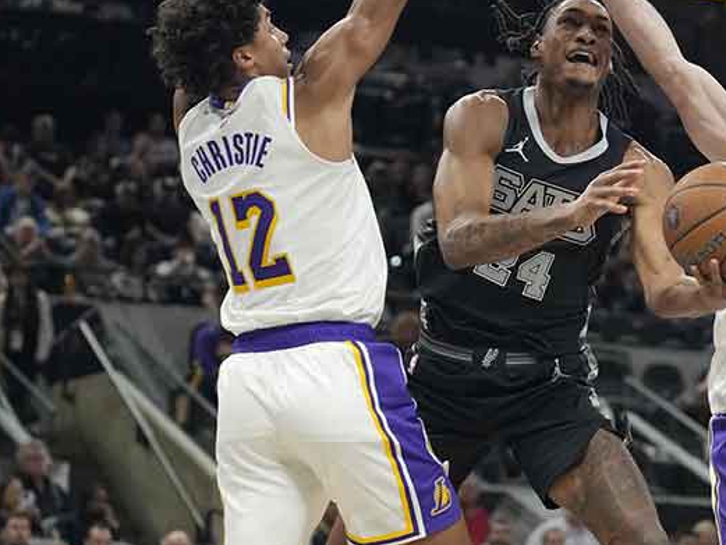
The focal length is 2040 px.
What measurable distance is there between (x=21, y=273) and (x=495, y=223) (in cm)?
1220

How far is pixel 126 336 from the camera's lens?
56.2 feet

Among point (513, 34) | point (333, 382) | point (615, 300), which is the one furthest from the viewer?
point (615, 300)

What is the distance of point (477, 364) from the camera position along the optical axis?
6461 millimetres

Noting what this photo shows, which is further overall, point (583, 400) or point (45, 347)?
point (45, 347)

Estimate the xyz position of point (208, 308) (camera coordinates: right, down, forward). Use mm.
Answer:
(-1377, 325, 18424)

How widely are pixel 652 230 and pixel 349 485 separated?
1.25 meters

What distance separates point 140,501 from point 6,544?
2769 millimetres

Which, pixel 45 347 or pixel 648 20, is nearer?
pixel 648 20

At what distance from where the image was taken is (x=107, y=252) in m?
19.7

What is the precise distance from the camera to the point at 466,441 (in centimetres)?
652

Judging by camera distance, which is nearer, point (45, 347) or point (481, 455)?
point (481, 455)

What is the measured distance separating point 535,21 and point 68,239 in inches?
512

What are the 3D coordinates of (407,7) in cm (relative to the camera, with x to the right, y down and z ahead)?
(56, -328, 2536)

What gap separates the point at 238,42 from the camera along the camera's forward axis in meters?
5.90

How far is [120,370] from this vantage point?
16.7 meters

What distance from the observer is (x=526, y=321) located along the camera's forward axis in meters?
6.47

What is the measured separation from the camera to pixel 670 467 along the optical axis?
1772 cm

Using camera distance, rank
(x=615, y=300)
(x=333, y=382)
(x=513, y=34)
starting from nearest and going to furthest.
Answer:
(x=333, y=382) → (x=513, y=34) → (x=615, y=300)

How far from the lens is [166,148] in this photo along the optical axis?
2285 cm

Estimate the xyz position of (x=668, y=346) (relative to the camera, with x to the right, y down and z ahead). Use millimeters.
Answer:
(3013, 729, 20012)

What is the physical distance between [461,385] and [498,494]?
10.2 metres

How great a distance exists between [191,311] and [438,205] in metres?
12.3
